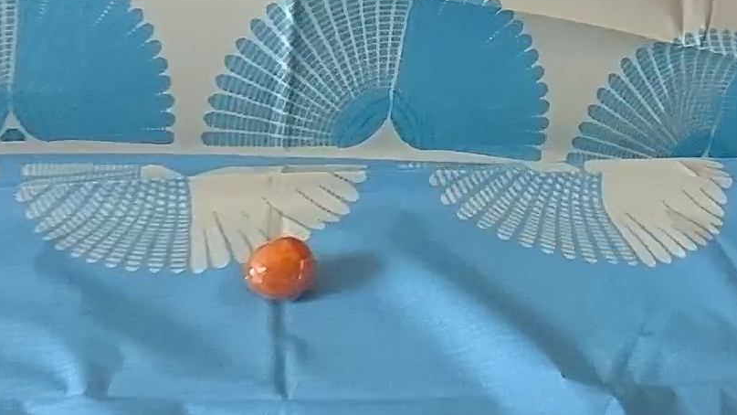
Jaw opening for the small orange fruit at (282, 266)? Answer in millimetres. No need to be exact. Tell me briefly.
The small orange fruit at (282, 266) has a width of 40 millimetres.
